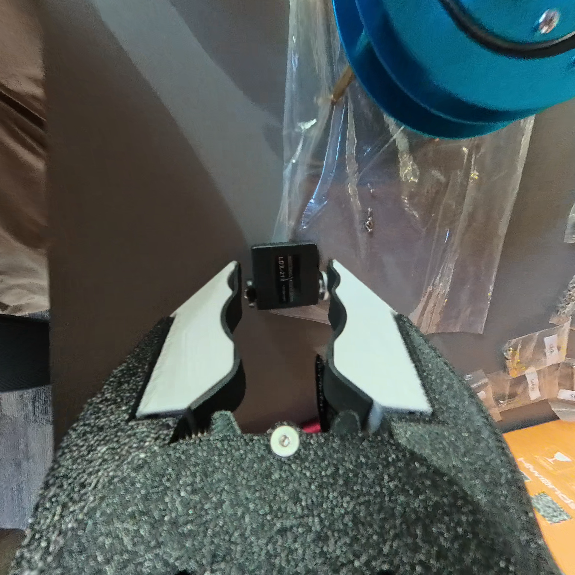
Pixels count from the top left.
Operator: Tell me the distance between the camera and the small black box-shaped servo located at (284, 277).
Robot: 5.7 in.
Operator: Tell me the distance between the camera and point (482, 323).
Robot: 7.6 in.
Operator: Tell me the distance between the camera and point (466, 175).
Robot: 6.4 in.
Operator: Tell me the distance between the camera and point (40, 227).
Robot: 9.4 in.
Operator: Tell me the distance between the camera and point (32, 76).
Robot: 7.4 in.
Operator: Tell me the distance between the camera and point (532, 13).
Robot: 3.1 in.
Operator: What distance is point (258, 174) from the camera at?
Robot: 5.9 in.
